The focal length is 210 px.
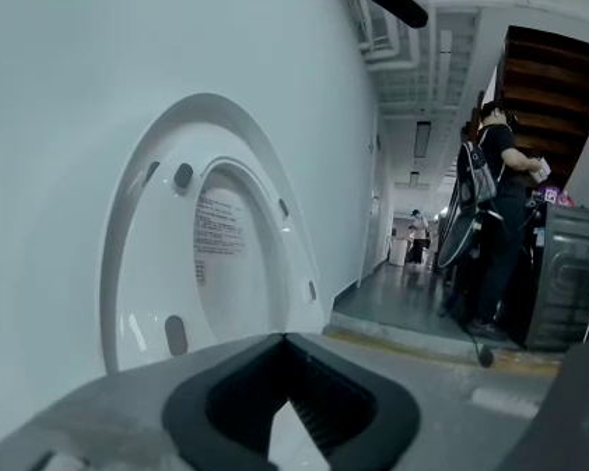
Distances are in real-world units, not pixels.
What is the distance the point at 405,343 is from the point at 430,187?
5221 mm

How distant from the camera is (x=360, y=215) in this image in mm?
1817

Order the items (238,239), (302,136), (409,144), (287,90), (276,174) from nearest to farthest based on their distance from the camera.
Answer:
(238,239)
(276,174)
(287,90)
(302,136)
(409,144)

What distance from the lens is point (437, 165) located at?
12.701ft

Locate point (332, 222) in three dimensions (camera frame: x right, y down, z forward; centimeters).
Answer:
(20.8, -6.8, 115.6)

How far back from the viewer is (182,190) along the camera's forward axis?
223mm

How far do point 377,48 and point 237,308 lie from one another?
232.0 centimetres

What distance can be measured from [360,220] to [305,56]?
139.0 centimetres

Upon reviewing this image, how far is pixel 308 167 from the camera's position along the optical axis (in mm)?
813

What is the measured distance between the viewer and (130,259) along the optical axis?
15.5 centimetres

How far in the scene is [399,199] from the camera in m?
5.34

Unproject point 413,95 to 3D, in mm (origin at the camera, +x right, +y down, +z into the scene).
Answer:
(1525, -1721, 2175)

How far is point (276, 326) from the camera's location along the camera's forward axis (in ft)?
1.26

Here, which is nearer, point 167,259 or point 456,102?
point 167,259

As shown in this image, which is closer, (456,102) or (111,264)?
(111,264)

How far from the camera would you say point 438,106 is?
85.49 inches

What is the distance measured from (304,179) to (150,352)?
0.74m

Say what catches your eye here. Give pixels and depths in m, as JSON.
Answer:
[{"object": "raised lid", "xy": [200, 239], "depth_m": 0.303}]
